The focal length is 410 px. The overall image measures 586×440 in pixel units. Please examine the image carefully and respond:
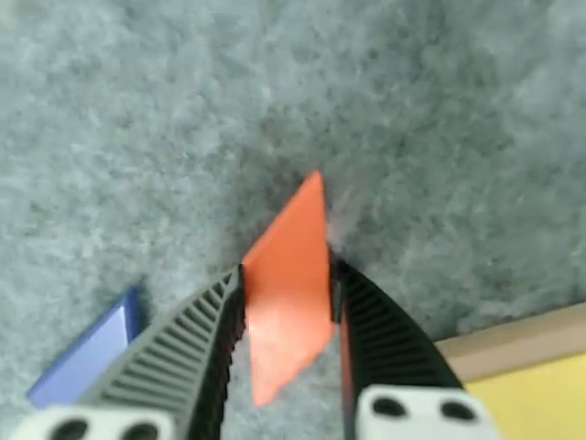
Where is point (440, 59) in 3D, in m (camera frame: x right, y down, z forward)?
(0.041, -0.045, 0.114)

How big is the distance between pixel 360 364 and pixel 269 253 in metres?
0.04

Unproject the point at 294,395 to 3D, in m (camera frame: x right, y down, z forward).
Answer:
(0.001, 0.057, 0.136)

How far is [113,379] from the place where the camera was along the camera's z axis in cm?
8.1

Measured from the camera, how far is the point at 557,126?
0.12 meters

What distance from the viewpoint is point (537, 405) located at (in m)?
0.13

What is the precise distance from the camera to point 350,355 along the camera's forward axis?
0.09 metres

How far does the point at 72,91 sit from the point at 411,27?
0.09 m

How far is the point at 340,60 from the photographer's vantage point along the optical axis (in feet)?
0.37

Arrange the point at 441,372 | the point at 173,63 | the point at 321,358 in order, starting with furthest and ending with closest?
the point at 321,358 > the point at 173,63 > the point at 441,372

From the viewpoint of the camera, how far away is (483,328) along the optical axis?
13.1 centimetres

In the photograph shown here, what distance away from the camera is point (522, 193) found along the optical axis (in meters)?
0.12

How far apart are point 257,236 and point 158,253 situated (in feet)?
0.10

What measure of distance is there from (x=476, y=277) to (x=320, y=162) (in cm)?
5.9

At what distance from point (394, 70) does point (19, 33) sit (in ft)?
0.33

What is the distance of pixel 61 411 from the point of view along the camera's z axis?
2.81 inches

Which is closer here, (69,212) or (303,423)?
(69,212)

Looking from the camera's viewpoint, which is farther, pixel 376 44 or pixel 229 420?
pixel 229 420

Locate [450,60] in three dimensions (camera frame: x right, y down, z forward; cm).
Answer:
(4.3, -4.4, 11.4)

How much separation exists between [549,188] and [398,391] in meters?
0.08

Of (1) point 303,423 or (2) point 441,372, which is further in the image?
(1) point 303,423

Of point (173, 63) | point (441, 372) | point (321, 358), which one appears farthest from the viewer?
point (321, 358)

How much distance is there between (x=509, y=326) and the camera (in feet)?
0.42
